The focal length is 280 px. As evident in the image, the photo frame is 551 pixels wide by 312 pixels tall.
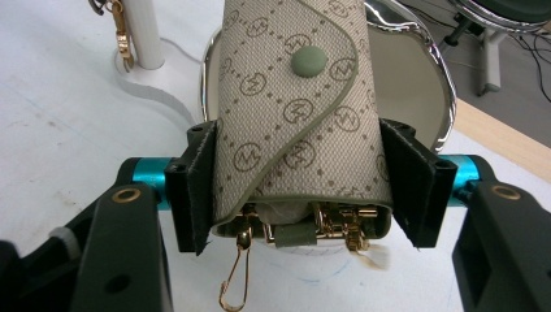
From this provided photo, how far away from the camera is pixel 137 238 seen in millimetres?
57

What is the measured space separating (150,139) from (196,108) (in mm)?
41

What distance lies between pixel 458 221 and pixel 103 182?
0.870ft

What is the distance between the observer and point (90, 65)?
0.230 meters

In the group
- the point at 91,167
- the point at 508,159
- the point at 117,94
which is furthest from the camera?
the point at 508,159

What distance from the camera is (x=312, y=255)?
187mm

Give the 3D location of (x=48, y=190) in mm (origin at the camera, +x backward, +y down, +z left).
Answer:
(-177, 22, 143)

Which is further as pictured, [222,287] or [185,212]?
[222,287]

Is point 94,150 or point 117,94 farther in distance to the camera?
point 117,94

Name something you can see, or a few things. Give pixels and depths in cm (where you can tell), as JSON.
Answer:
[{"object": "gold clasp", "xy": [118, 25], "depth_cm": 18.5}, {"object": "pouch", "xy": [293, 98]}, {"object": "round chrome-rimmed dish", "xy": [426, 78], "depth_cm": 15.2}]

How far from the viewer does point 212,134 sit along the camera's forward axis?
95mm

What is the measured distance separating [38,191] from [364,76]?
202mm

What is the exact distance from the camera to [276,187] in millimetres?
81

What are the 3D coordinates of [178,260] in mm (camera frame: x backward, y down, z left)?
(-170, 64, 58)

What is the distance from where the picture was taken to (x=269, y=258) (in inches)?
7.13

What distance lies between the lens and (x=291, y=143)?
0.271 feet

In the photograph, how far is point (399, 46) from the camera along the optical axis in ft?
0.495

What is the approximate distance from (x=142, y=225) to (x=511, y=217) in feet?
0.267
